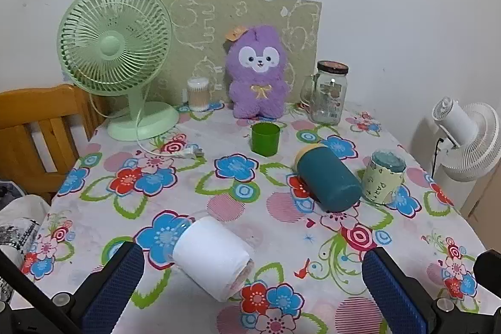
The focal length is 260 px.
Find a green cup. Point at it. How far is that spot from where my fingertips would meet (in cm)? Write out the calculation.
Where the fingertips would meet: pixel (250, 237), depth ≈ 13.1 cm
Green cup: pixel (265, 139), depth ≈ 45.6 cm
Ahead = object depth − fingertip depth = 45.6 − 13.1 = 32.5 cm
Right of the fingertips ≈ 2.5 cm
Down from the fingertips ≈ -8.7 cm
Straight-line distance = √(ahead² + right² + down²) = √(32.5² + 2.5² + (-8.7)²) = 33.7 cm
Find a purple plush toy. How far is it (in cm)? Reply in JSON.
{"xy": [258, 73], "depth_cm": 54.8}
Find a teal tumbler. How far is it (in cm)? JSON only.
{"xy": [328, 181], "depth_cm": 35.3}
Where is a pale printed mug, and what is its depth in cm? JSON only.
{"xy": [383, 177], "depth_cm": 35.0}
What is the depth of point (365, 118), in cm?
64.4
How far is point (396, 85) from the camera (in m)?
0.705
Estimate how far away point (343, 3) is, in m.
0.550
